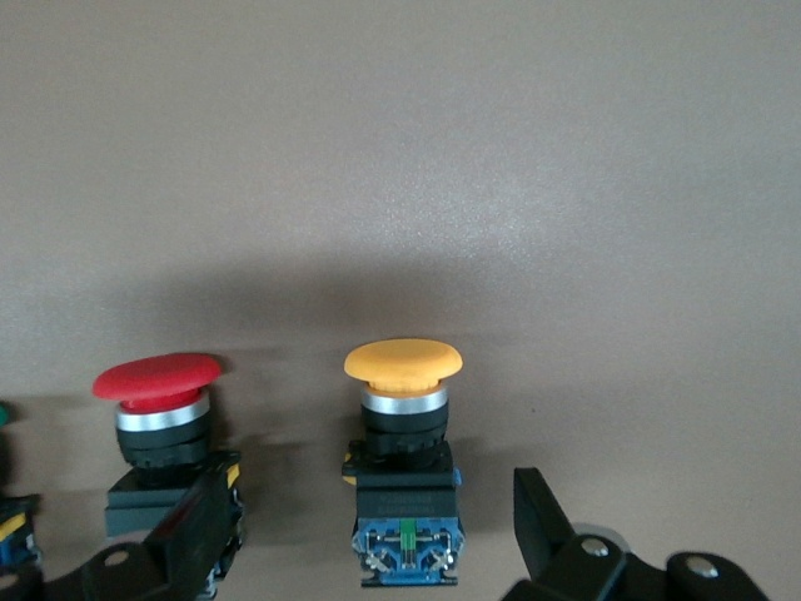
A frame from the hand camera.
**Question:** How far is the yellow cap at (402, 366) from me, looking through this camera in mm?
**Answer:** 159

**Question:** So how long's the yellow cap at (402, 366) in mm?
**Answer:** 39

